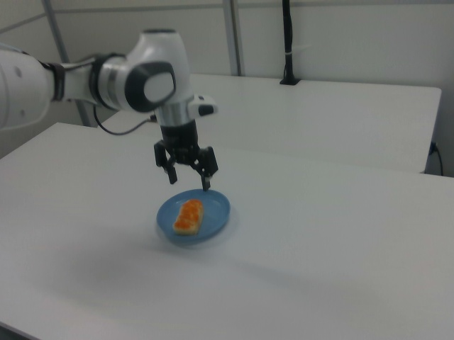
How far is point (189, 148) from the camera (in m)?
0.914
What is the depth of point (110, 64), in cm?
77.9
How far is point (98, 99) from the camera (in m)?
0.806
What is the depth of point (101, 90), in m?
0.783
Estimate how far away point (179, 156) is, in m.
0.942
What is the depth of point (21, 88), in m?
0.574
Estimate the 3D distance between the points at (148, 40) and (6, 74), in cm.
28.8
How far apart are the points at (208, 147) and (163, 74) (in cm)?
20.0
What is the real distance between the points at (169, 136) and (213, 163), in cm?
11.2
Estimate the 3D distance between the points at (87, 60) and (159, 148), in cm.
24.3
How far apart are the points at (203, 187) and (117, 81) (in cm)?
31.1
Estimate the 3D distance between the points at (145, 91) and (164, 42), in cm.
10.6
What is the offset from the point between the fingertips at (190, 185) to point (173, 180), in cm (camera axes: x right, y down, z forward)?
-4.1, -1.1, 1.4
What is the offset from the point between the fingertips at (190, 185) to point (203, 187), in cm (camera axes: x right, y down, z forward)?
3.3, 0.3, -3.5
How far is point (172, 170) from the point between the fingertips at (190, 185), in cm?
5.4
